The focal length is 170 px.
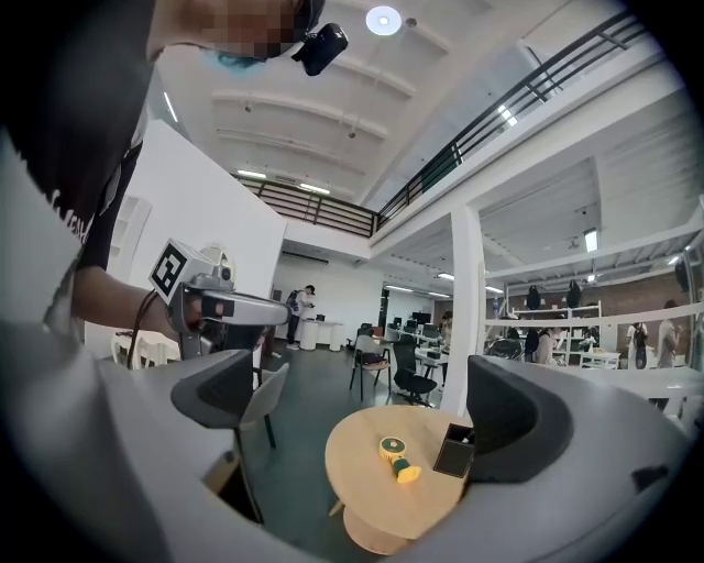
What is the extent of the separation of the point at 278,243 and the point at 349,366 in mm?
2794

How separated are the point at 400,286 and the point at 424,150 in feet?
14.689

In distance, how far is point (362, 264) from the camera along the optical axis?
505.2 cm

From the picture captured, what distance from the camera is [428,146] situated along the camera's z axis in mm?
3895

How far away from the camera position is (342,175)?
625.3cm

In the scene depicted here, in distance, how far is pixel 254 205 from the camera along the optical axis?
5.718 feet

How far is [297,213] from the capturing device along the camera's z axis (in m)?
3.691

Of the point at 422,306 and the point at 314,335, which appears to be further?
the point at 422,306

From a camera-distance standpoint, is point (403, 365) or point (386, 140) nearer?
point (403, 365)

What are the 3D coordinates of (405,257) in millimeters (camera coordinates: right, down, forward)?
(1376, -508, 4165)

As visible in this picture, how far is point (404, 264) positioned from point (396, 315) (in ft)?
7.472

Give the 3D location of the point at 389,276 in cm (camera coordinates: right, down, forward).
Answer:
(128.9, -3.4, 556.6)

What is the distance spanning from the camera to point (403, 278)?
5.608 meters

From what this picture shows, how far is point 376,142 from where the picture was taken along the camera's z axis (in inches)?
178.38

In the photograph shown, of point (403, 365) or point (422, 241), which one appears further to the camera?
point (422, 241)

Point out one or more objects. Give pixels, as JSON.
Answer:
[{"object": "fan", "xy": [396, 456]}, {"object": "box", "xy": [453, 451]}]

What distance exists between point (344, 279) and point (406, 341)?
282.3 centimetres

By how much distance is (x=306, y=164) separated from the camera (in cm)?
583.1
